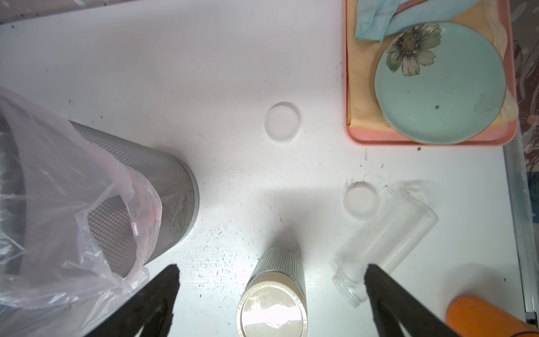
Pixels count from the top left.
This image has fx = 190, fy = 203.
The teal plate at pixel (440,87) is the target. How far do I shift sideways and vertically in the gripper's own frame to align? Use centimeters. To center the teal plate at pixel (440,87) on the tool axis, the gripper moves 29 centimeters right and 6 centimeters up.
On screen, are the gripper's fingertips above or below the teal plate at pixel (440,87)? The gripper's fingertips appear below the teal plate at pixel (440,87) in the picture.
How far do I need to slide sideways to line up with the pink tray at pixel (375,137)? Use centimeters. Laterally, the pink tray at pixel (375,137) lies away from the gripper tips by 19 centimeters right.
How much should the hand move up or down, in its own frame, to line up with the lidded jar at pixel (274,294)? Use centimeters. The up/down offset of the lidded jar at pixel (274,294) from the tool axis, in the gripper's own frame, is 12 centimeters down.
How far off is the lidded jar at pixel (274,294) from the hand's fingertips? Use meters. The distance separating the lidded jar at pixel (274,294) from the fingertips is 0.14 meters.
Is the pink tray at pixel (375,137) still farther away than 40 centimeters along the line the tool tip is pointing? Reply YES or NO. NO
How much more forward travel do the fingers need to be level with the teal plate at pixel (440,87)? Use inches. The forward offset of the teal plate at pixel (440,87) from the gripper's fingertips along the gripper's pointing direction is 11 inches.
